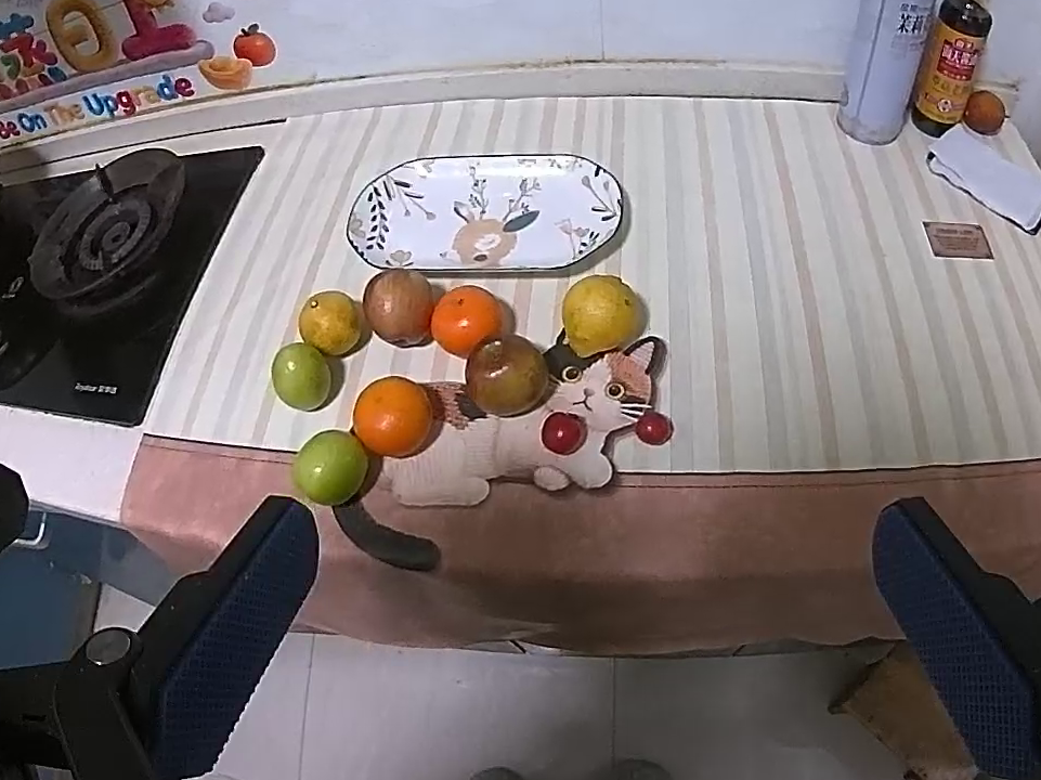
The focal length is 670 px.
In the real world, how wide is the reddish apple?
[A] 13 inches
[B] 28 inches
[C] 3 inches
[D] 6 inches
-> C
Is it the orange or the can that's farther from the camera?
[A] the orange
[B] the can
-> B
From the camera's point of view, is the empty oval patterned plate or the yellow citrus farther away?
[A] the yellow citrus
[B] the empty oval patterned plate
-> B
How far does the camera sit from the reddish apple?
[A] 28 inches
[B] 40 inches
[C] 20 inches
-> C
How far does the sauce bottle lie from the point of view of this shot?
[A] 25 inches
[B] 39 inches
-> A
